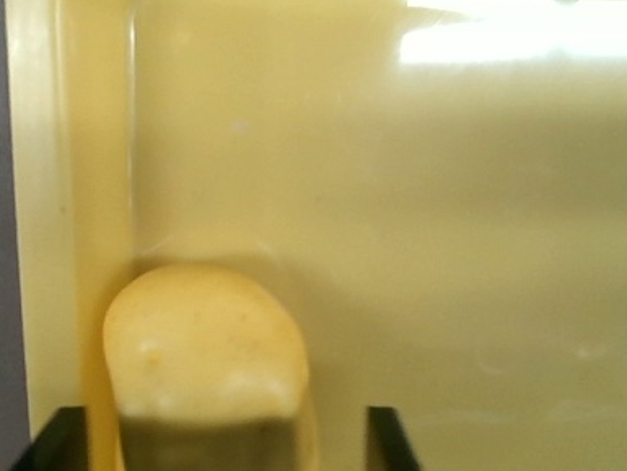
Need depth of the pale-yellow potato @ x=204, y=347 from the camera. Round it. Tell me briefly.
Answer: 17cm.
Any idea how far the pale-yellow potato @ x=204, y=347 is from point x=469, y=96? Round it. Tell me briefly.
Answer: Roughly 11cm in a straight line.
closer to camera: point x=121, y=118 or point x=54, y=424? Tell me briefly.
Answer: Point x=54, y=424 is closer.
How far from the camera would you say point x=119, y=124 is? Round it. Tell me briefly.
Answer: Approximately 19cm.
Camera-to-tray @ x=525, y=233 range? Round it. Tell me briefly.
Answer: Somewhere near 21cm.
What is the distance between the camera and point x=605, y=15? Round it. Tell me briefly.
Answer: Around 19cm.
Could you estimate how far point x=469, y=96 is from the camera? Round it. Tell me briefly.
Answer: 20cm, roughly.
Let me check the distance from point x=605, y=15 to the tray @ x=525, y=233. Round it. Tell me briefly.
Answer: Roughly 7cm in a straight line.
